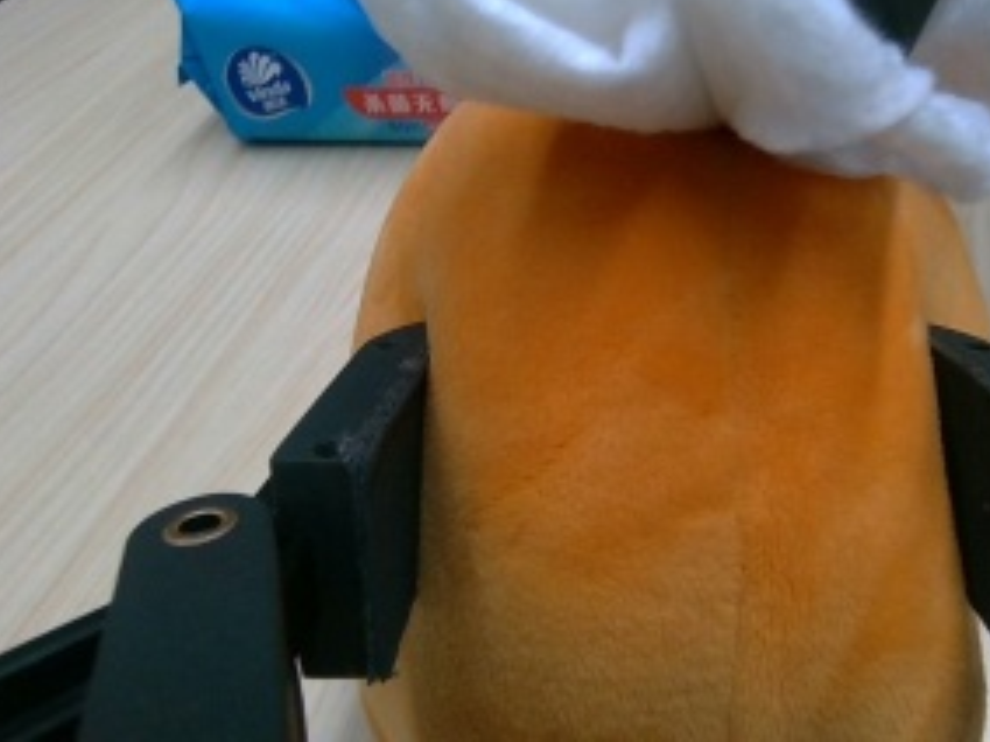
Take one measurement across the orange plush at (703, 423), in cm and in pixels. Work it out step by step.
Physical span ≈ 5.6 cm
Endpoints: (428, 423), (935, 423)
Span in the image = 935 - 428 = 507 px
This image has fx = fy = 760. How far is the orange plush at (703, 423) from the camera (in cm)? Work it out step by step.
Depth = focal length · physical span / span in the image = 760 · 5.6 / 507 = 8.4 cm
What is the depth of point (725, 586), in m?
0.072
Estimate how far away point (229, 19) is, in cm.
26.7
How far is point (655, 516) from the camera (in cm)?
7.5
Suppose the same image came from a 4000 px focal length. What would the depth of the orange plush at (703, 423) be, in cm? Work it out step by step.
Depth = focal length · physical span / span in the image = 4000 · 5.6 / 507 = 44.2 cm
